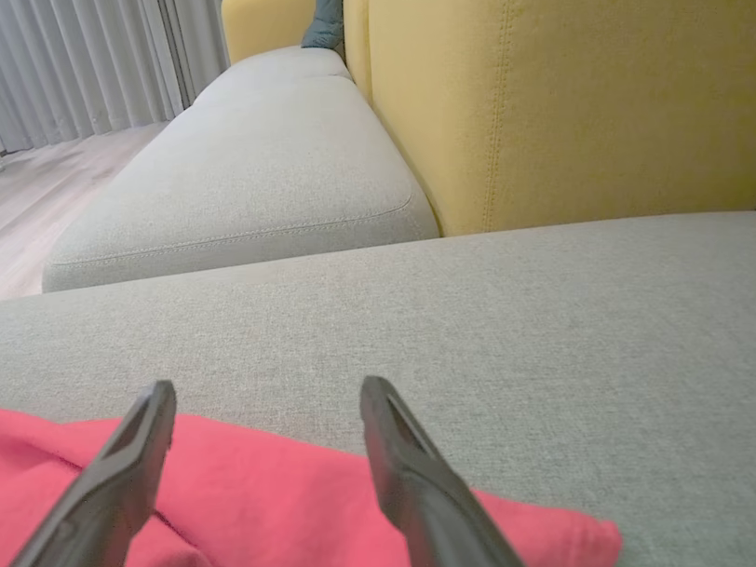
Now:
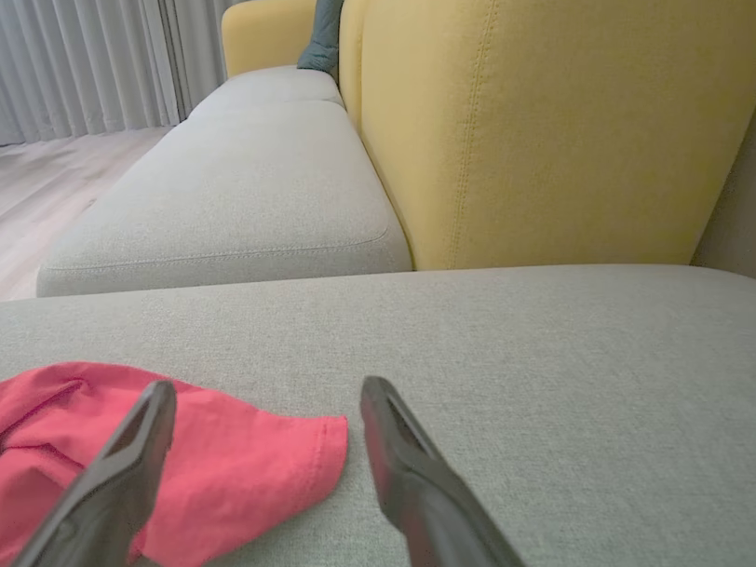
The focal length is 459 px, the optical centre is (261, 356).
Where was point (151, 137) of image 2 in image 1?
[156, 130]
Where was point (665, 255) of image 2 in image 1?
[728, 203]
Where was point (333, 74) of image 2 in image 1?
[339, 50]
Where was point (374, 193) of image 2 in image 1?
[393, 161]
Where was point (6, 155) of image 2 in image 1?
[15, 162]
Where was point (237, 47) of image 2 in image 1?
[238, 33]
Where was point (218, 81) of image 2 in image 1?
[221, 69]
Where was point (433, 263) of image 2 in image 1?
[465, 227]
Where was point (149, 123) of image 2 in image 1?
[154, 118]
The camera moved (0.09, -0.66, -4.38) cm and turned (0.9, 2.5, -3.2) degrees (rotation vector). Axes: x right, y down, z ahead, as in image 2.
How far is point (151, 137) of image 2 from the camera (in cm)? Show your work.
Same point in image 1: (156, 130)
Lens distortion: small
Corrected for the turn = (156, 130) rotated by (-0.9, -2.5, 3.2) degrees = (148, 131)
Disparity in y = 131 - 137 = -6 px, too small to triangulate
Depth ≈ 323.3 cm
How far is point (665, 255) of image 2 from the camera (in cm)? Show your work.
Same point in image 1: (728, 203)
Lens distortion: too large to triangulate
Depth ≈ 52.0 cm
